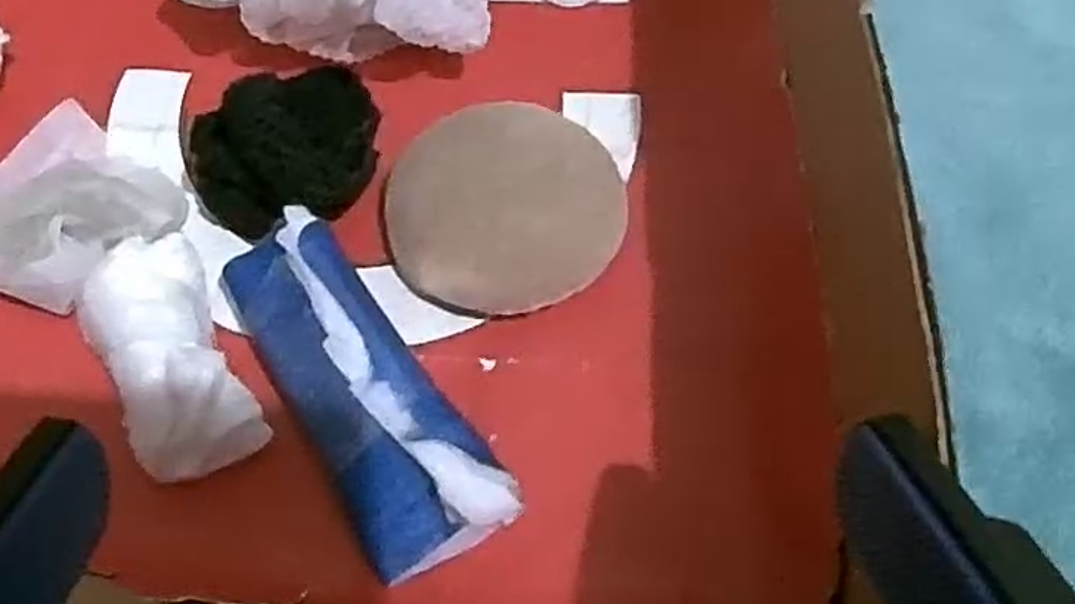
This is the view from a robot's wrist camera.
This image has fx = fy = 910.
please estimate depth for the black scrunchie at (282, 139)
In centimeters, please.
Approx. 18.5 centimeters
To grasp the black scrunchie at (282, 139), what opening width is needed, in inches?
Approx. 1.2 inches
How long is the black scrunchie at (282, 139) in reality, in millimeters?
Approx. 43 millimeters
